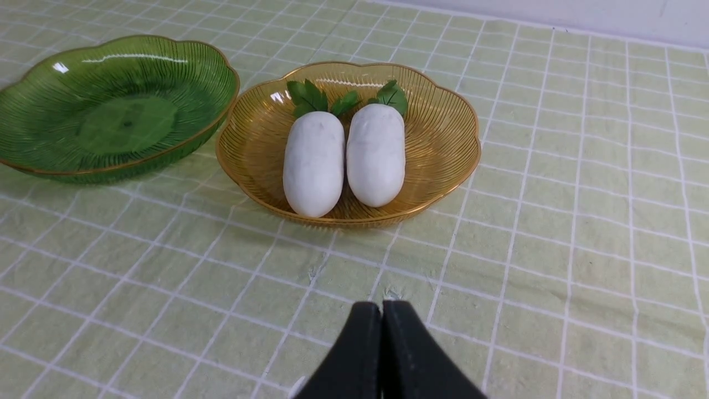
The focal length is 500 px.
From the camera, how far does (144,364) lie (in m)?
0.354

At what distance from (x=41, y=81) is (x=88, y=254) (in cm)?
25.2

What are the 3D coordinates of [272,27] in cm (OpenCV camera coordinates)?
(-13.2, -25.8, 71.9)

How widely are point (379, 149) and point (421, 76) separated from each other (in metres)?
0.148

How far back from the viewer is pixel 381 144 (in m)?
0.446

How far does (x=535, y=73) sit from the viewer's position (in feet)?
2.072

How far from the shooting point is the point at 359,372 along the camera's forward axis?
0.274ft

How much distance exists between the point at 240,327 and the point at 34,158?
0.297 meters

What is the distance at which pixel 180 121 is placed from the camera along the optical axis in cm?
55.8

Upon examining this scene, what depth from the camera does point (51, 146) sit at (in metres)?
0.522

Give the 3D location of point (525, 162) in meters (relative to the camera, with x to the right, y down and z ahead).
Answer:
(0.162, -0.047, 0.510)

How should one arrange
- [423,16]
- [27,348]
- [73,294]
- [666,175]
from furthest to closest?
[423,16], [666,175], [73,294], [27,348]

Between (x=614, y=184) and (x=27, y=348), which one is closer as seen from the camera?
(x=27, y=348)

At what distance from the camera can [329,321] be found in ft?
1.244

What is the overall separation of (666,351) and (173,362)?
1.148ft

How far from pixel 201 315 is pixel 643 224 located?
38.4cm

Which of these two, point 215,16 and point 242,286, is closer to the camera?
point 242,286

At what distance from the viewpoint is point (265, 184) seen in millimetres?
470

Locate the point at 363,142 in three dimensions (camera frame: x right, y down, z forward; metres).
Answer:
(-0.002, -0.059, 0.450)

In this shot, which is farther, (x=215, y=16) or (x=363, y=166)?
(x=215, y=16)

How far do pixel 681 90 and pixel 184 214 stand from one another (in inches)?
22.80

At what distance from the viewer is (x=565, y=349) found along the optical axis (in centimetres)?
36.2

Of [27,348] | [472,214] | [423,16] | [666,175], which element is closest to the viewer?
[27,348]
